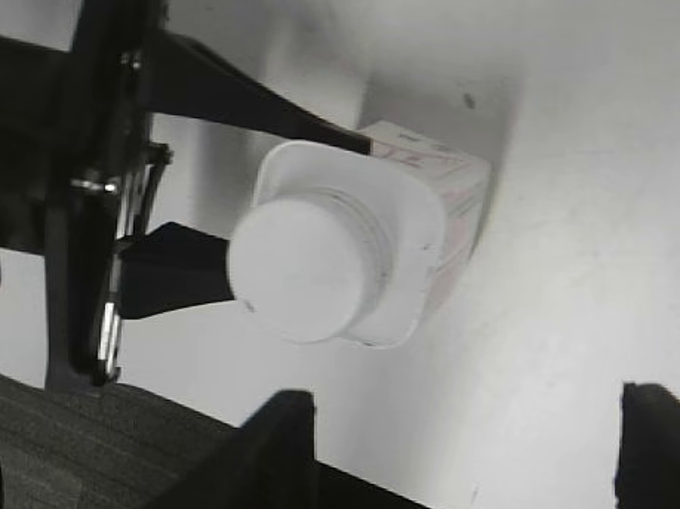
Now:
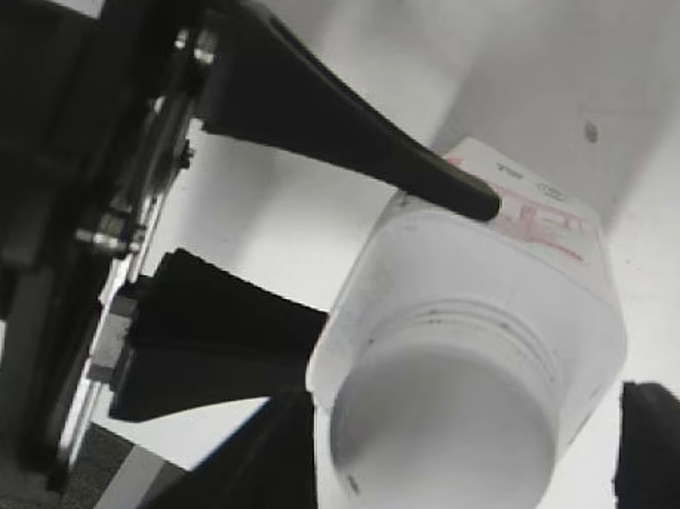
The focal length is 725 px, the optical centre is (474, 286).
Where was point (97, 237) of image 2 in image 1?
[84, 183]
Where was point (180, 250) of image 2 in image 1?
[171, 222]
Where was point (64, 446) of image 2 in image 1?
[102, 356]
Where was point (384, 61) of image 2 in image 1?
[312, 76]
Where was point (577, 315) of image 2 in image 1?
[392, 189]
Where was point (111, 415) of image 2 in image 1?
[118, 315]
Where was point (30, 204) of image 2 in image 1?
[41, 162]
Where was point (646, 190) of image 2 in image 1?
[517, 136]
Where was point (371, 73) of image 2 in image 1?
[304, 86]
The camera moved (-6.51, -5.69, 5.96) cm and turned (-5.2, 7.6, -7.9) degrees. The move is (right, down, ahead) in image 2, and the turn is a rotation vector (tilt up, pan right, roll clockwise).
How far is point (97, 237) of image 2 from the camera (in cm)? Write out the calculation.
In image 1: (84, 183)
Lens distortion: small
Corrected for the turn = (84, 183) rotated by (5.2, -7.6, 7.9) degrees = (-35, 37)
Shift in y = 37 - 237 = -200 px
Pixels from centre = 37 - 286 = -249 px
Depth = (focal length · move down - pixels from centre · move ahead) / shift = (725 · (-5.69) - (-249) · 5.96) / (-200) = (-4125.25 - (-1484.04)) / (-200) = -2641.21 / (-200) = 13.2 cm
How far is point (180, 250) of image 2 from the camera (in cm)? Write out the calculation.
In image 1: (171, 222)
Lens distortion: small
Corrected for the turn = (171, 222) rotated by (5.2, -7.6, 7.9) degrees = (63, 97)
Shift in y = 97 - 250 = -153 px
Pixels from centre = 97 - 286 = -189 px
Depth = (focal length · move down - pixels from centre · move ahead) / shift = (725 · (-5.69) - (-189) · 5.96) / (-153) = (-4125.25 - (-1126.44)) / (-153) = -2998.81 / (-153) = 19.6 cm
